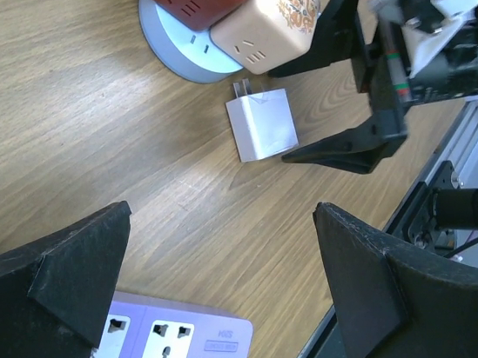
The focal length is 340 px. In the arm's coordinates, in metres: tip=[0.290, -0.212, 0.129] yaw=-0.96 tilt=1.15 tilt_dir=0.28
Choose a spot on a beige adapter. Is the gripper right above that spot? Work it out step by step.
Beige adapter: at (269, 31)
Where the gripper would land: (130, 213)
Gap right in the picture ~ 0.060 m
Gap up in the picture ~ 0.121 m
Picture right, in the arm's axes = (cos(yaw), sin(yaw)) = (cos(-0.96), sin(-0.96)) = (0.574, -0.819)
Picture up, in the arm's axes = (-sin(yaw), cos(yaw)) = (0.819, 0.574)
Move = gap right * picture right + gap up * picture up = 0.060 * (0.574, -0.819) + 0.121 * (0.819, 0.574) = (0.134, 0.020) m
New position = tip + move = (0.290, -0.212) + (0.134, 0.020) = (0.424, -0.192) m
Distance to move = sqrt(0.134**2 + 0.020**2) = 0.135 m
Lined up (within 0.02 m)? 0.135 >= 0.02, so no
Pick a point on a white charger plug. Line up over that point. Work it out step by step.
White charger plug: at (261, 118)
Where the gripper would land: (130, 213)
Gap right in the picture ~ 0.101 m
Gap up in the picture ~ 0.082 m
Picture right, in the arm's axes = (cos(yaw), sin(yaw)) = (cos(-0.96), sin(-0.96)) = (0.574, -0.819)
Picture up, in the arm's axes = (-sin(yaw), cos(yaw)) = (0.819, 0.574)
Move = gap right * picture right + gap up * picture up = 0.101 * (0.574, -0.819) + 0.082 * (0.819, 0.574) = (0.125, -0.036) m
New position = tip + move = (0.290, -0.212) + (0.125, -0.036) = (0.415, -0.248) m
Distance to move = sqrt(0.125**2 + (-0.036)**2) = 0.130 m
Lined up before the move (within 0.02 m)? 0.130 >= 0.02, so no
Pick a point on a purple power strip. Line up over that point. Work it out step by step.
Purple power strip: at (207, 340)
Where the gripper would land: (130, 213)
Gap right in the picture ~ 0.048 m
Gap up in the picture ~ -0.088 m
Picture right, in the arm's axes = (cos(yaw), sin(yaw)) = (cos(-0.96), sin(-0.96)) = (0.574, -0.819)
Picture up, in the arm's axes = (-sin(yaw), cos(yaw)) = (0.819, 0.574)
Move = gap right * picture right + gap up * picture up = 0.048 * (0.574, -0.819) + (-0.088) * (0.819, 0.574) = (-0.045, -0.090) m
New position = tip + move = (0.290, -0.212) + (-0.045, -0.090) = (0.245, -0.302) m
Distance to move = sqrt((-0.045)**2 + (-0.090)**2) = 0.101 m
Lined up before the move (within 0.02 m)? 0.101 >= 0.02, so no
